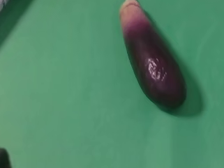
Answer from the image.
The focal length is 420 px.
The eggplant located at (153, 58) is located 28.2 centimetres from the end effector's fingertips.
